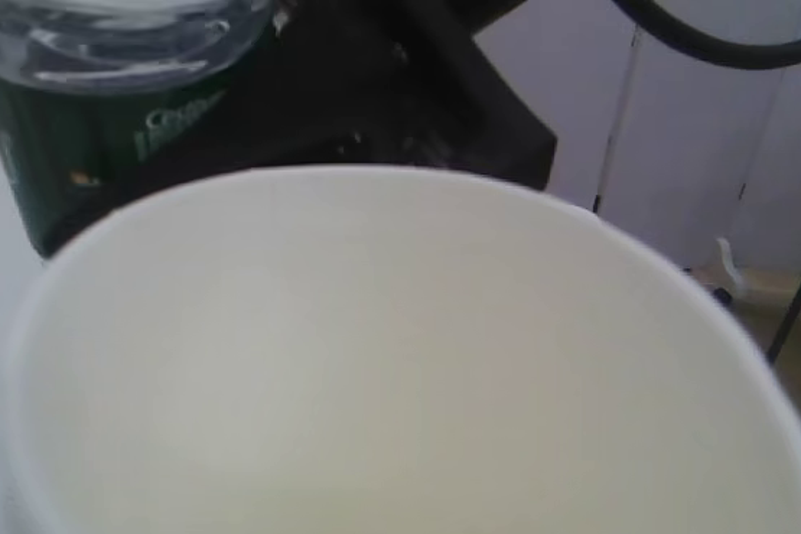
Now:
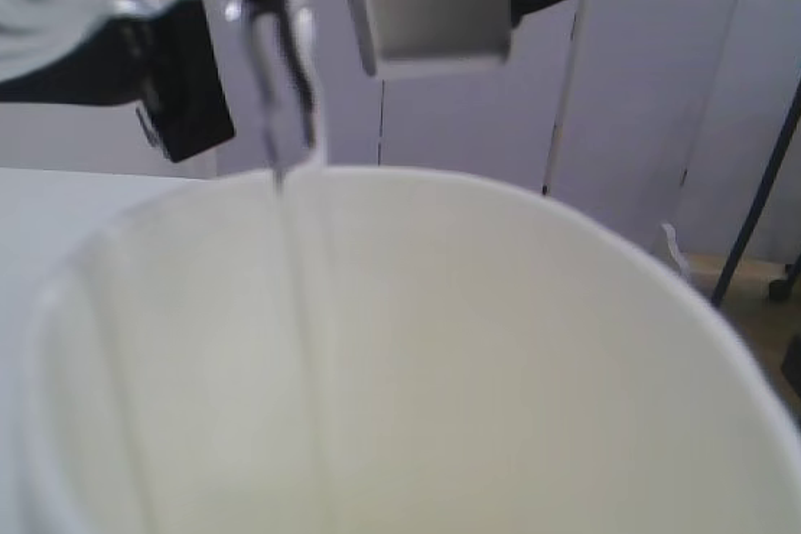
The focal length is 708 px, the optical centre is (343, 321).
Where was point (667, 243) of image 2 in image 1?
[721, 258]
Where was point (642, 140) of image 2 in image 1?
[700, 153]
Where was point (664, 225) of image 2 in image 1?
[719, 240]
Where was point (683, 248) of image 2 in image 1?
[738, 263]
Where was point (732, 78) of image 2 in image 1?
[795, 92]
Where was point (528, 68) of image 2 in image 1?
[584, 78]
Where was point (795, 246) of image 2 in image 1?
out of view
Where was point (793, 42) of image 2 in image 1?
out of view
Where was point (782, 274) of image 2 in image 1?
out of view
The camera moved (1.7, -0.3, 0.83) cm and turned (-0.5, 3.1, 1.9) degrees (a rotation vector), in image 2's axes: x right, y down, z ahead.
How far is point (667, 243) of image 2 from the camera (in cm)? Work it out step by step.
In image 1: (721, 258)
Lens distortion: small
Corrected for the turn = (721, 258) rotated by (0.5, -3.1, -1.9) degrees = (671, 242)
Disparity in x = 671 - 667 = 4 px, too small to triangulate
Depth ≈ 202.9 cm
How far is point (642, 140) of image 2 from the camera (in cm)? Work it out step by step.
In image 1: (700, 153)
Lens distortion: small
Corrected for the turn = (700, 153) rotated by (0.5, -3.1, -1.9) degrees = (648, 140)
Disparity in x = 648 - 642 = 6 px, too small to triangulate
Depth ≈ 184.6 cm
